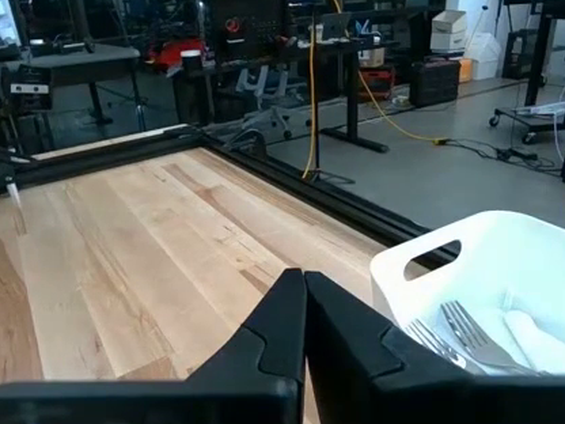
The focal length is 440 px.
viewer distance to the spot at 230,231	49.4 centimeters.
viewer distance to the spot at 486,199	259.9 centimeters.
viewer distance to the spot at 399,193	273.0 centimeters.
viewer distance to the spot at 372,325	7.5 centimeters.
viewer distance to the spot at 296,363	6.2 centimeters.
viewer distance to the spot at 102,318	36.4 centimeters.
